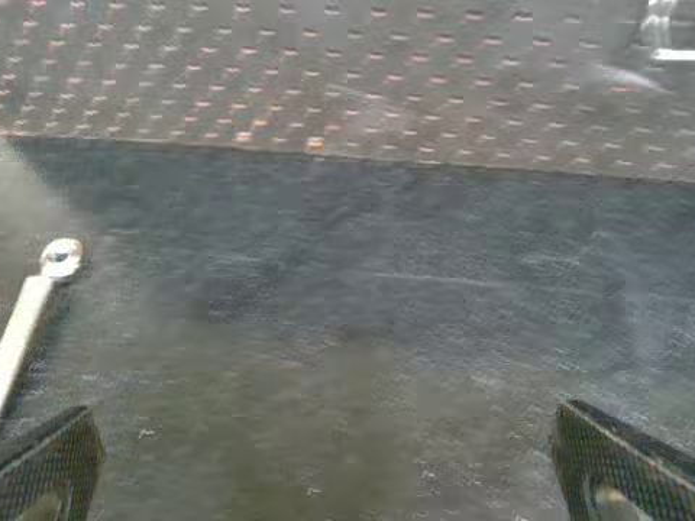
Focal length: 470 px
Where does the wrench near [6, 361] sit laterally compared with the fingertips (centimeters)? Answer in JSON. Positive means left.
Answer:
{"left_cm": 18.1}
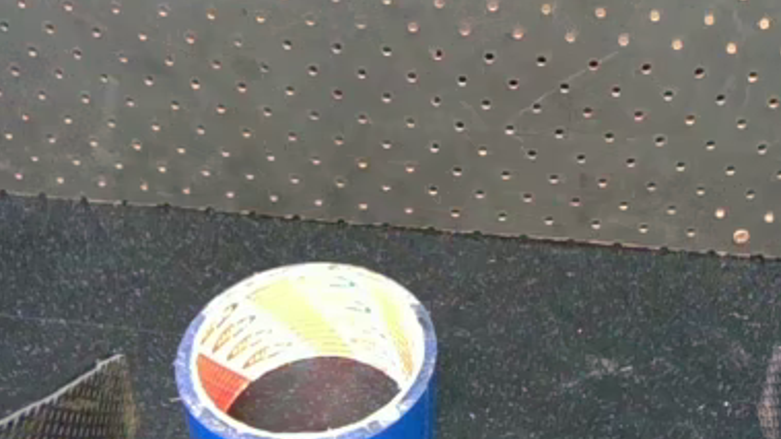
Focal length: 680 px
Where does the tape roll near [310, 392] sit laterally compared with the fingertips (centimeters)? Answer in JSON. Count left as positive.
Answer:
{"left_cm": 6.1}
